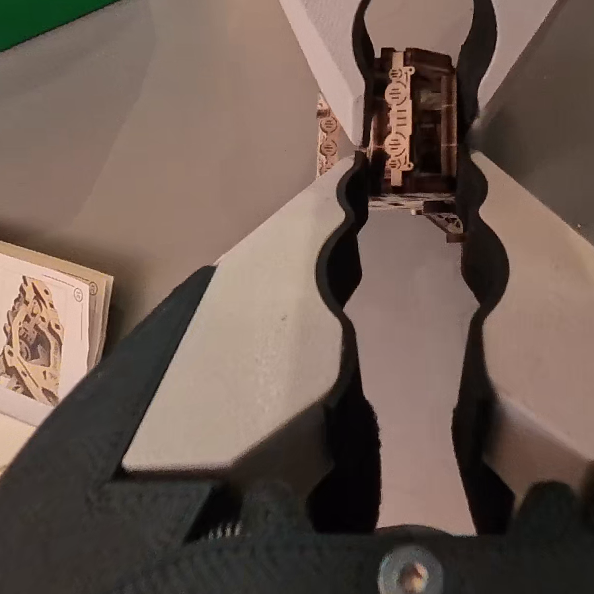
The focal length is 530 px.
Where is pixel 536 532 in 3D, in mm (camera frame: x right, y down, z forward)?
(26, 24, 56)

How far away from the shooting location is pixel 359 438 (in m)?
0.236

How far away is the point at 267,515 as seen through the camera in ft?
0.209

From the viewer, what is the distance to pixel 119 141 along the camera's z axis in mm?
298

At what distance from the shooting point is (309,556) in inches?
2.22

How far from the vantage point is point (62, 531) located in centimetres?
6.8

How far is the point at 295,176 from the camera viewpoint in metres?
0.249

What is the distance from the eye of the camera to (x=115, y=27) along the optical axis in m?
0.298

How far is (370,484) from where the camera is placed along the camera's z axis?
0.234 meters

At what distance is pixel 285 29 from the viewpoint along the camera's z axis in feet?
0.818
